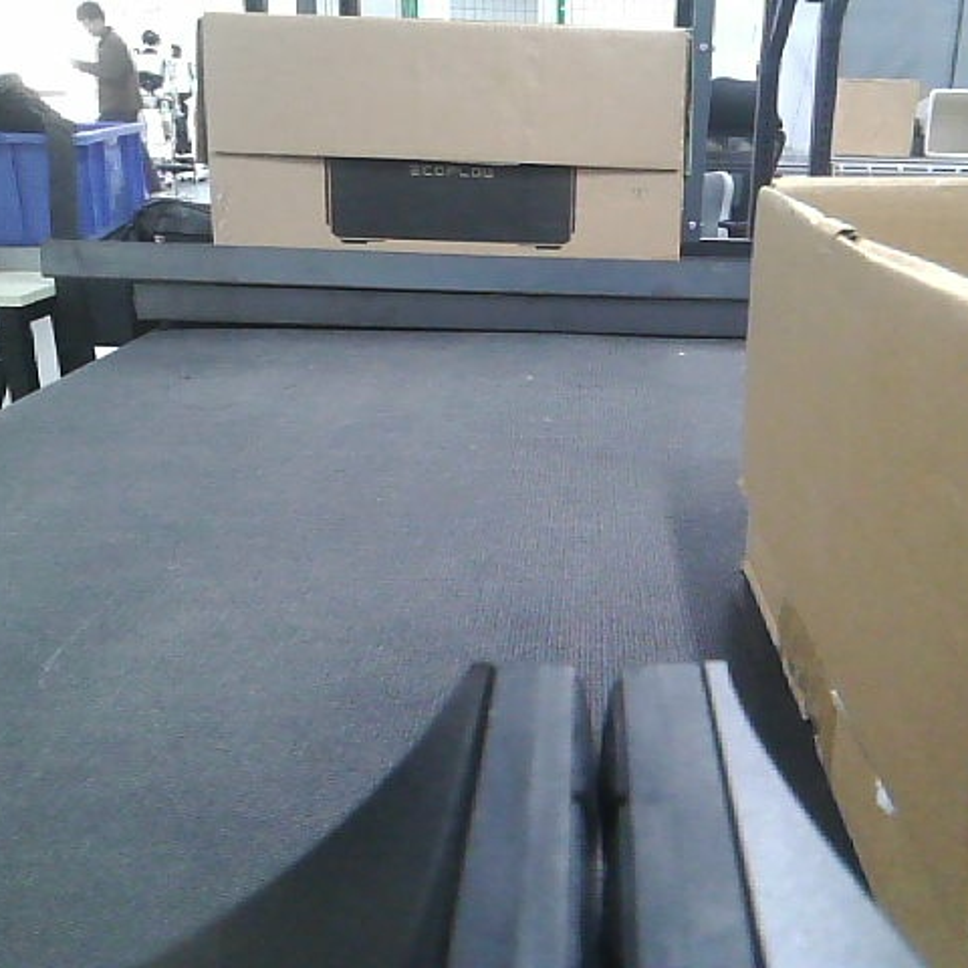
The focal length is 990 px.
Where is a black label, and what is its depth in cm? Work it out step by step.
Position in the image: (452, 206)
Endpoints: (326, 199), (572, 204)
Apparent size = √((572 - 326)² + (204 - 199)²) = 246 px
True size ≈ 24.7 cm
Depth = focal length × true size / apparent size = 990 × 24.7 / 246 = 99.4 cm
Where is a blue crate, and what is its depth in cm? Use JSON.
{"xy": [3, 186], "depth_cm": 149.6}
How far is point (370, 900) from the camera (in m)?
0.067
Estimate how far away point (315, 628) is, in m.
0.465
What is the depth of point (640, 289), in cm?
100.9
